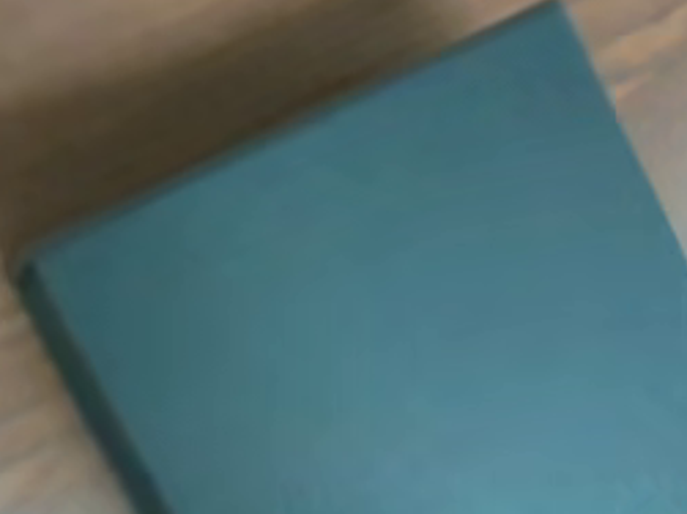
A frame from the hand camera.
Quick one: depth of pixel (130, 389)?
Roughly 0.240 m from the viewpoint.

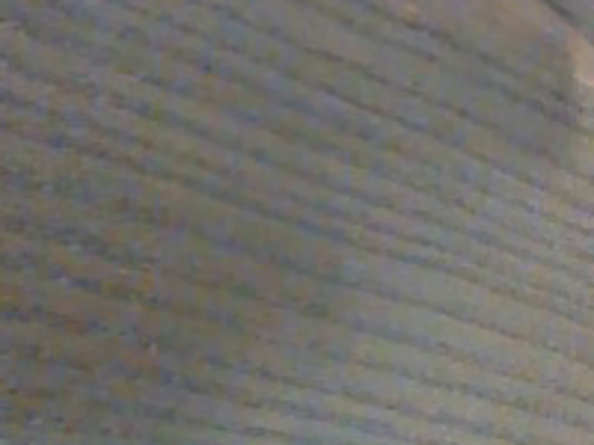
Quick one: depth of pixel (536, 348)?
Roughly 0.136 m from the viewpoint.

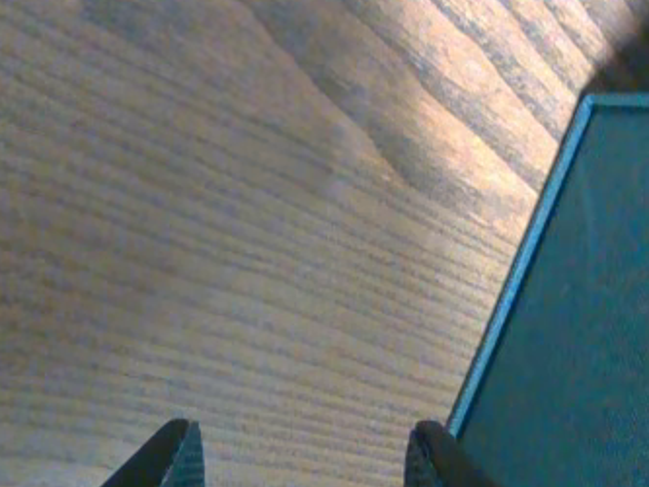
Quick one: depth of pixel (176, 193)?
Roughly 0.115 m from the viewpoint.

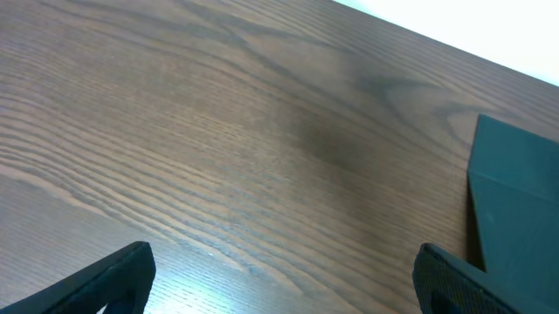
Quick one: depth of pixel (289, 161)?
Roughly 0.323 m from the viewpoint.

